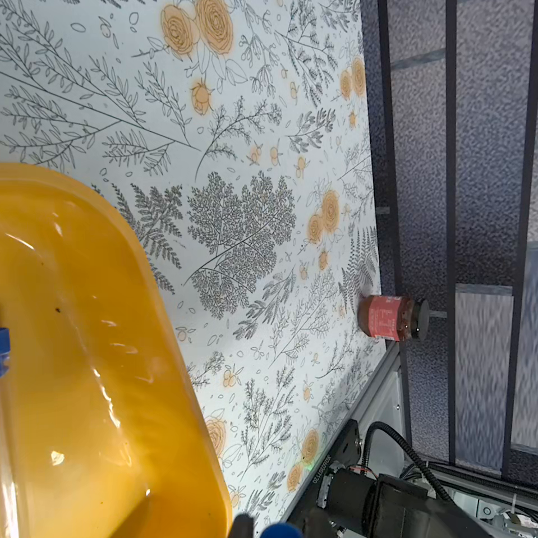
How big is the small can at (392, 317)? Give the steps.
True size ≈ 9.2 cm
Edges: (357, 314), (428, 321)
Apparent size = √((428 − 357)² + (321 − 314)²) = 71 px
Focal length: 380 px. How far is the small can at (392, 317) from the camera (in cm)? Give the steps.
Distance = focal length × true size / apparent size = 380 × 9.2 / 71 = 49.2 cm
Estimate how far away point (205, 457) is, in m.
0.219
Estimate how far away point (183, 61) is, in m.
0.260
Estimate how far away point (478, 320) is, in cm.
60.7
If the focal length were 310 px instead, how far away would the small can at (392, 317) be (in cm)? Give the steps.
Distance = focal length × true size / apparent size = 310 × 9.2 / 71 = 40.2 cm
